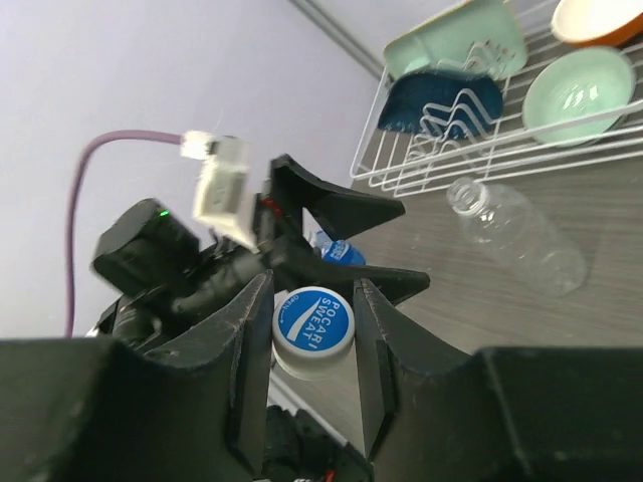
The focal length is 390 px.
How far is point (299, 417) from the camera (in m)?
0.64
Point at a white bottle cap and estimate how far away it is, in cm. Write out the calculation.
Position in the image: (313, 321)
Endpoints: (313, 287), (313, 379)
Size in the image = 379 - 287 = 92 px
Real size ≈ 3.0 cm
Distance from the camera = focal length * real size / size in the image = 390 * 3.0 / 92 = 12.7 cm
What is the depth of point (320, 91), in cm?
87.0
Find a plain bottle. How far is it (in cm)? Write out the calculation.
Position in the image: (500, 221)
Endpoints: (493, 259), (539, 210)
Size in the image = sqrt((539 - 493)^2 + (259 - 210)^2) = 67 px
Real size ≈ 6.1 cm
Distance from the camera = focal length * real size / size in the image = 390 * 6.1 / 67 = 35.5 cm
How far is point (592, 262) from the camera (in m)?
0.43
